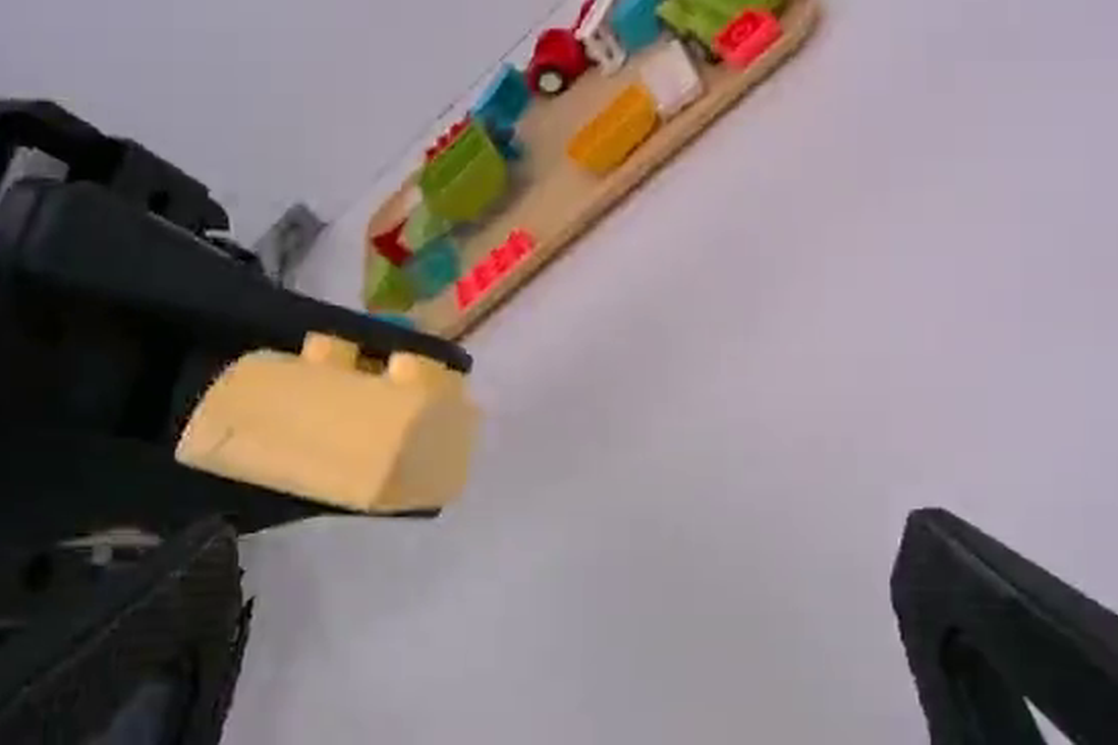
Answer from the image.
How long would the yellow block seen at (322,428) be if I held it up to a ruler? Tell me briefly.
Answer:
0.044 m.
